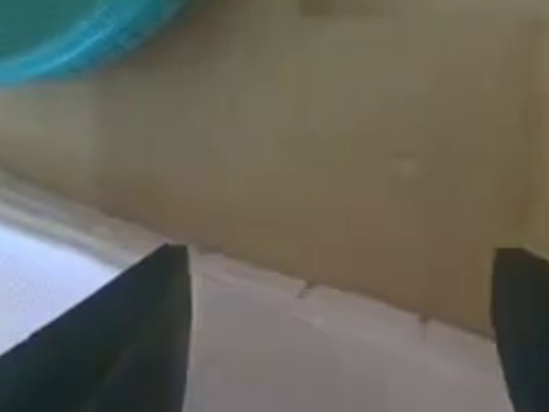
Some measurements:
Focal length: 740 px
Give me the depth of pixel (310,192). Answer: ~16 cm
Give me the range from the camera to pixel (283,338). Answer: ~13 cm
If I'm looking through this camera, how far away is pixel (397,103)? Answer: ~15 cm
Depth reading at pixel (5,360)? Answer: ~7 cm
